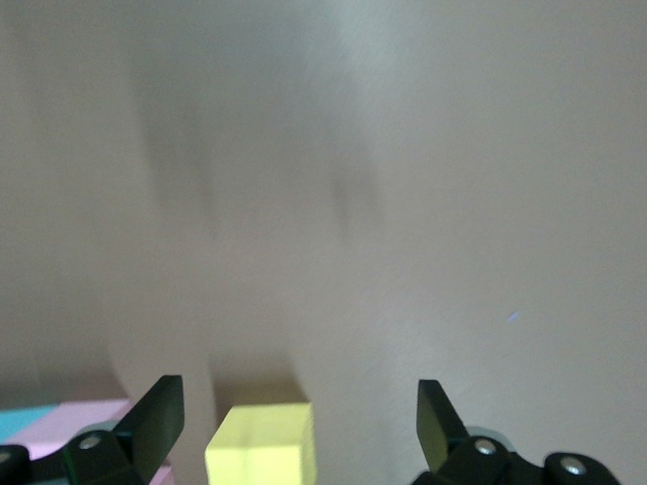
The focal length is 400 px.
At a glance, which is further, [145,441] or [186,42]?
[186,42]

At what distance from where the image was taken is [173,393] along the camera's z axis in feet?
0.460

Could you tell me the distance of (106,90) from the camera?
0.995 feet

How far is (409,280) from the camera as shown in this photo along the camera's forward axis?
29.9 cm

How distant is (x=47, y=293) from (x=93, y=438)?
0.265m

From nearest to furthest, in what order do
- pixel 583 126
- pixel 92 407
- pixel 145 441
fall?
pixel 145 441 → pixel 583 126 → pixel 92 407

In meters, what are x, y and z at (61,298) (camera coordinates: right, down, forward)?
(-0.209, 0.045, 0.316)

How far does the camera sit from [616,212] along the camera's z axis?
0.287m

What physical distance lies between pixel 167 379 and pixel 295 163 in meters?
0.193

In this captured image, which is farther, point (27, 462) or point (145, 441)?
point (145, 441)

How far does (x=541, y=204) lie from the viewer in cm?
29.0

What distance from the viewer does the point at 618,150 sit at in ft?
0.933

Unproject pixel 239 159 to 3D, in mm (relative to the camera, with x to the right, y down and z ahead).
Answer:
(-63, -62, 301)

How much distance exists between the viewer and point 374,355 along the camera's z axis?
0.304 metres

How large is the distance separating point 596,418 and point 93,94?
456 millimetres

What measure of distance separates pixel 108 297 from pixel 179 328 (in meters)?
0.062

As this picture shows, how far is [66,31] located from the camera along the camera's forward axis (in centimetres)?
30.2

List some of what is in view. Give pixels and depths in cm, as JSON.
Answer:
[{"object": "end yellow block", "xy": [261, 451], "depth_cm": 24.2}]
